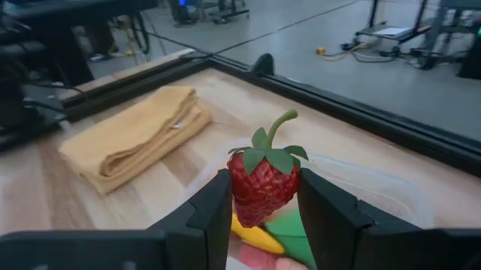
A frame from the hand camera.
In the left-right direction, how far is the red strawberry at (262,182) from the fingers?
I'd say 0.002 m left.
